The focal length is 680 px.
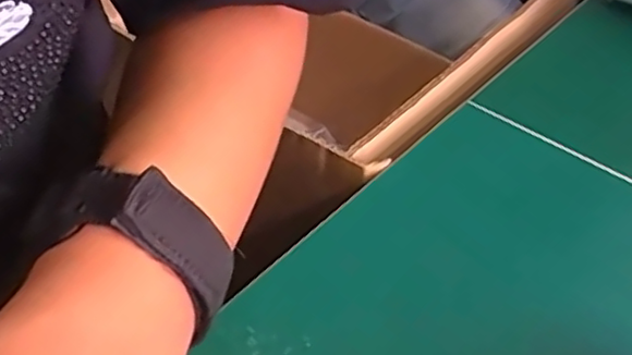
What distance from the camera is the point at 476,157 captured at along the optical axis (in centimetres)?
40.1

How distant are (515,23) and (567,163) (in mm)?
152

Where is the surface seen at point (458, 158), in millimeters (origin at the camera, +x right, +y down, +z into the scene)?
(85, -12, 402)

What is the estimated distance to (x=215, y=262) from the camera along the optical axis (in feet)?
0.721

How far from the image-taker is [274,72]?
282 mm

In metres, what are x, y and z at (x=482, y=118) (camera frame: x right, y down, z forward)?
(0.104, -0.037, 0.419)

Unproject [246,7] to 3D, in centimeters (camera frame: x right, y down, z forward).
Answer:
(-2.7, -6.8, 26.7)

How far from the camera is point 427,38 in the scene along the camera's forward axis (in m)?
0.835

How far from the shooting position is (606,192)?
0.374 meters

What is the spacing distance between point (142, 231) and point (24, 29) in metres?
0.064

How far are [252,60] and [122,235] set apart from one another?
0.100m

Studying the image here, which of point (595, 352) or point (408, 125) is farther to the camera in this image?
point (408, 125)

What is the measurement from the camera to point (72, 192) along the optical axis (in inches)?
8.63

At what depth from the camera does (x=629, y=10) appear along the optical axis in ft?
1.651

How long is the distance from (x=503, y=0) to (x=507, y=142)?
0.516 metres

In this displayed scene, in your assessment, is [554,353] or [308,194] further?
[308,194]

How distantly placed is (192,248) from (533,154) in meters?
0.252

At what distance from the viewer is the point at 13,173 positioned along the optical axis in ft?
0.808

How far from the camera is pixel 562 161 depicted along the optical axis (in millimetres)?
391
